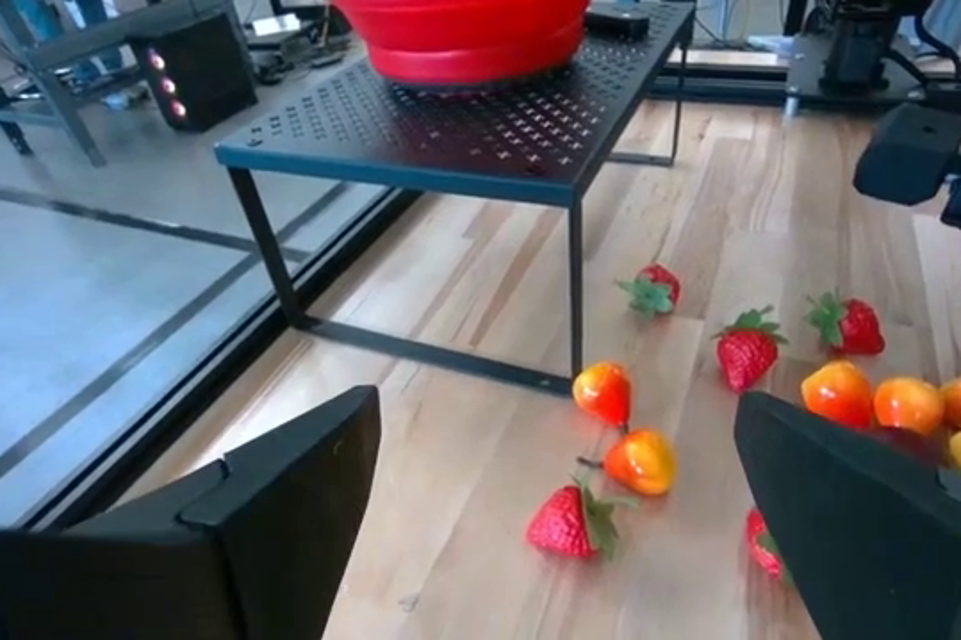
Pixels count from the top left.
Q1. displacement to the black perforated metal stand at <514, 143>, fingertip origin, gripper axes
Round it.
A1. 0.01 m to the left / 0.04 m up / 0.21 m forward

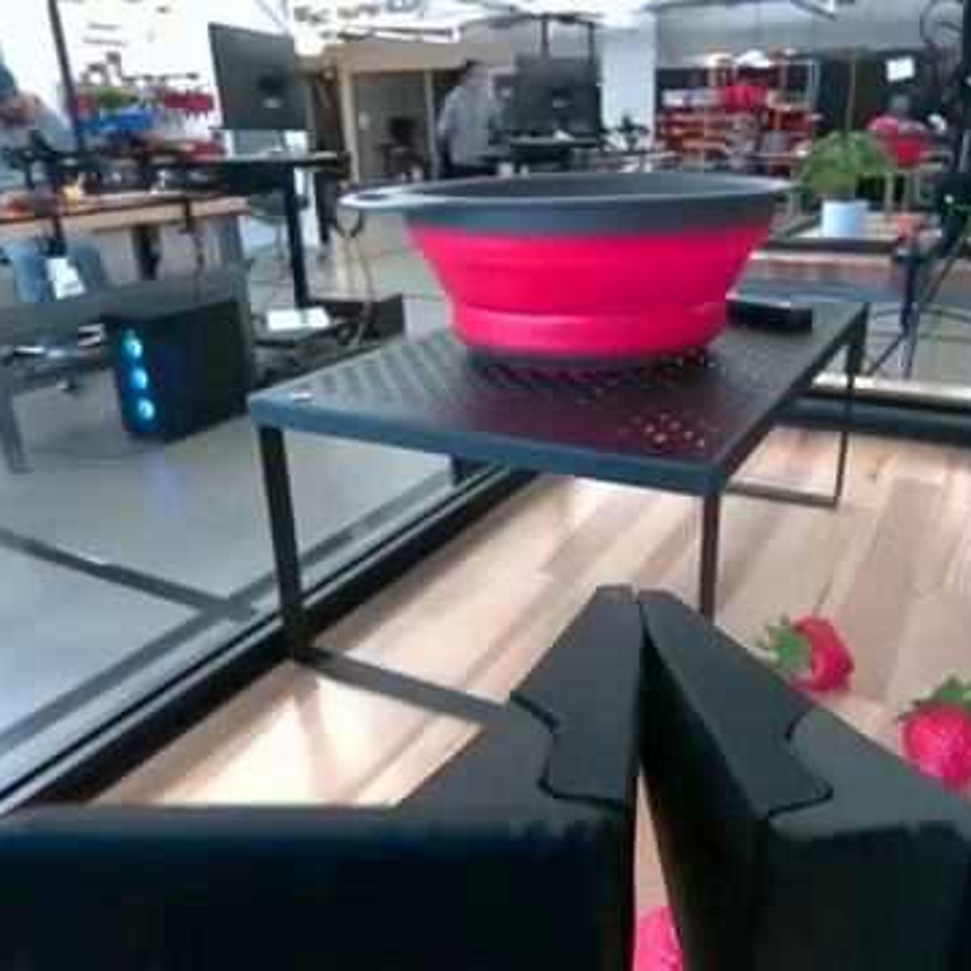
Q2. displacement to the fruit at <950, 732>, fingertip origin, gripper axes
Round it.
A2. 0.15 m to the right / 0.15 m down / 0.20 m forward

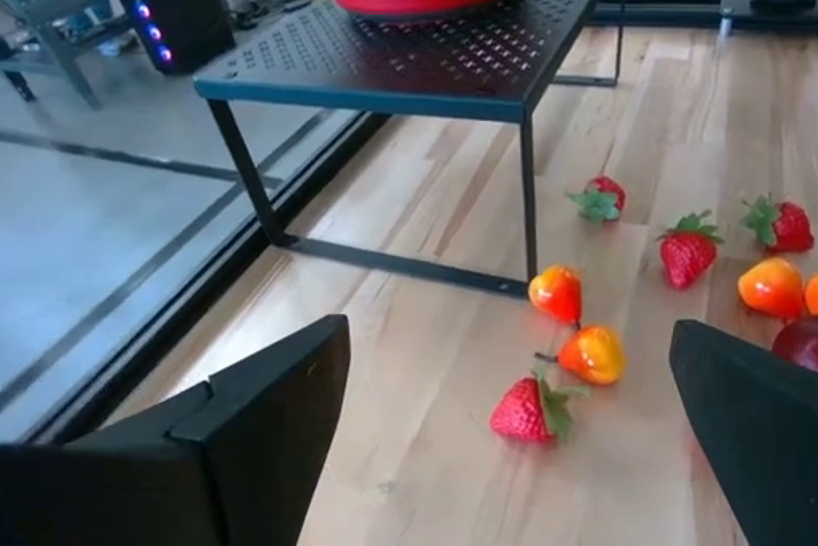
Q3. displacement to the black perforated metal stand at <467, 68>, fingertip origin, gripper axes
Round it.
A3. 0.01 m to the left / 0.06 m up / 0.21 m forward

